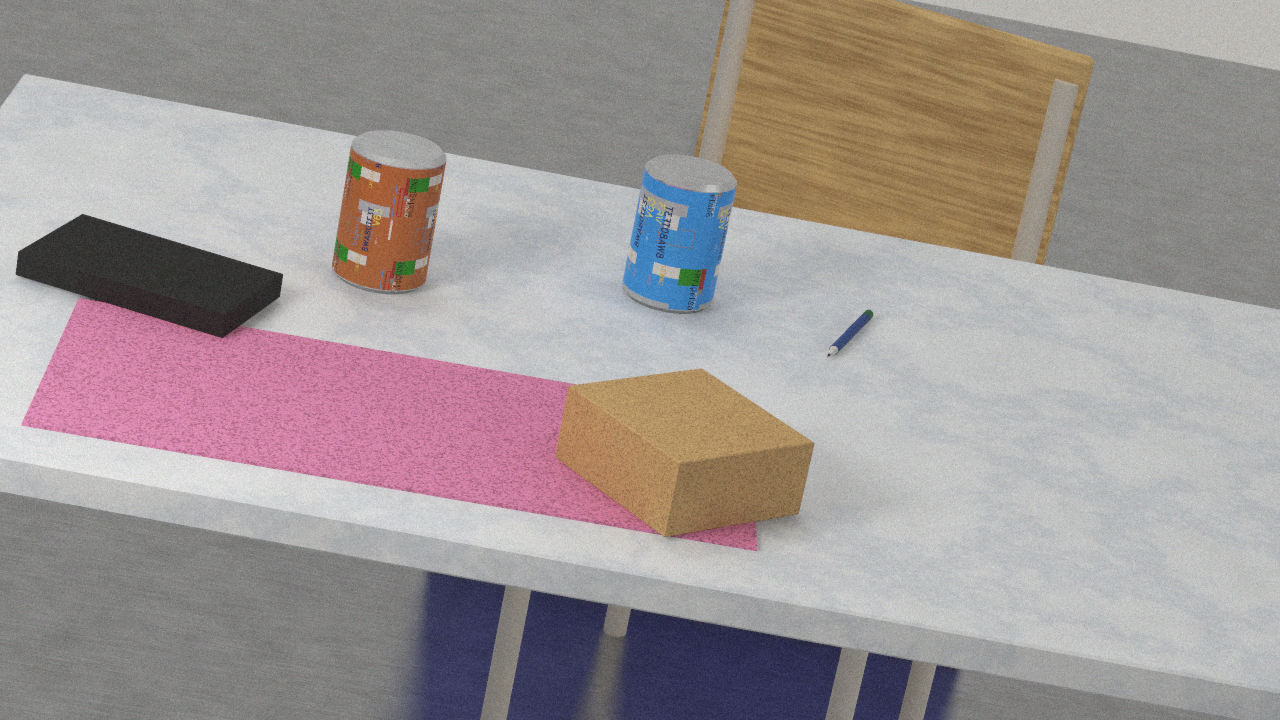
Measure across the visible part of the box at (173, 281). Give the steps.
Actual size ≈ 17.6 cm
Endpoints: (36, 241), (262, 308)
Apparent size = √((262 - 36)² + (308 - 241)²) = 236 px
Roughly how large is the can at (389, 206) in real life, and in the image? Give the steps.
Actual size ≈ 12.6 cm
Endpoints: (375, 292), (402, 132)
Apparent size = √((402 - 375)² + (292 - 132)²) = 162 px
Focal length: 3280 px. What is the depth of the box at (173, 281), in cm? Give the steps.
Distance from the camera = focal length × actual size / apparent size = 3280 × 17.6 / 236 = 244.6 cm
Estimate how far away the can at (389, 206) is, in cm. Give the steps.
Distance from the camera = focal length × actual size / apparent size = 3280 × 12.6 / 162 = 255.1 cm
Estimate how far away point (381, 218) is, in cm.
250.2
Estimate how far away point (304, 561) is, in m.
4.01
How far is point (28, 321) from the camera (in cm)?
235.7
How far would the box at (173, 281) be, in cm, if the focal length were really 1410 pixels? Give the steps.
Distance from the camera = focal length × actual size / apparent size = 1410 × 17.6 / 236 = 105.2 cm
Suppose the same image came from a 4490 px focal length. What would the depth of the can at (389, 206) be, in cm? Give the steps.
Distance from the camera = focal length × actual size / apparent size = 4490 × 12.6 / 162 = 349.2 cm
